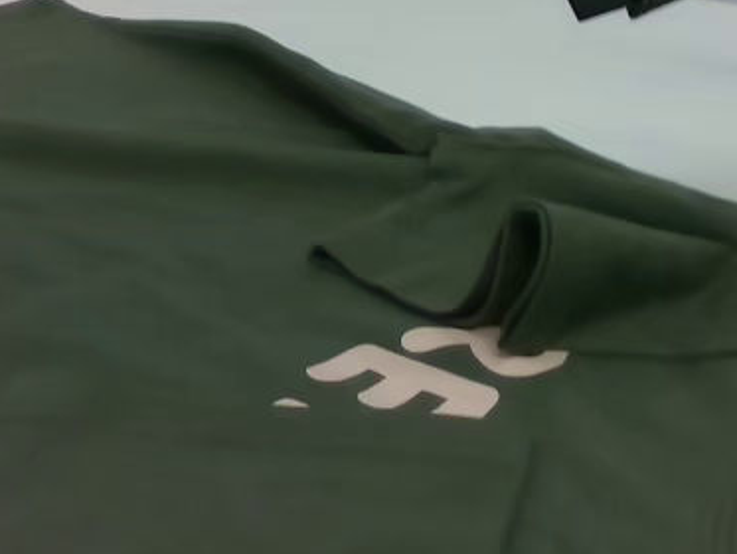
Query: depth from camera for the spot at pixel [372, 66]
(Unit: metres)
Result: approx. 0.693 m
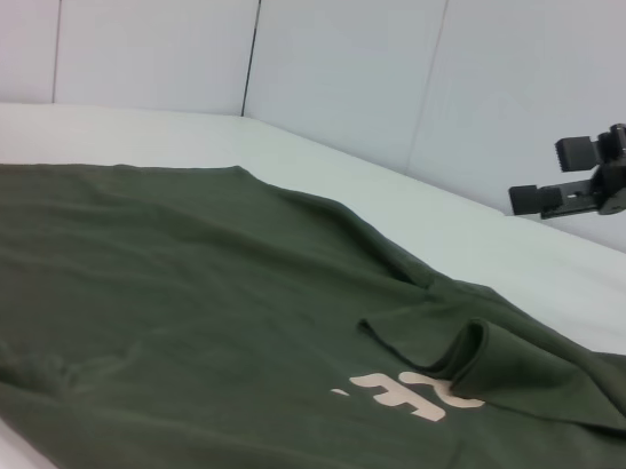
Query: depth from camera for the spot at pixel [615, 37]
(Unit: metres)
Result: approx. 0.912 m
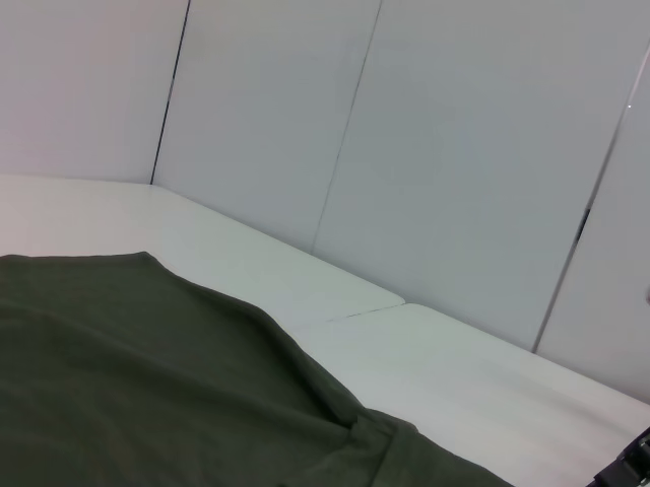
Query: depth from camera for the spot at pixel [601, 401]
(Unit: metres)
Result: approx. 0.731 m
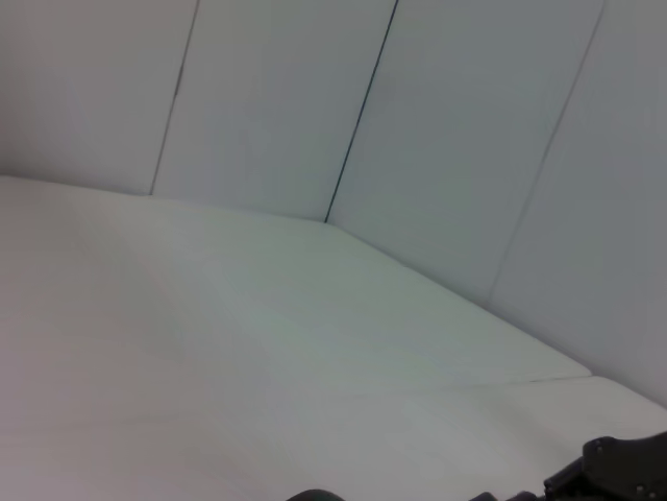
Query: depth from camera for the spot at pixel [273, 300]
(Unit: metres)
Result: approx. 0.719 m
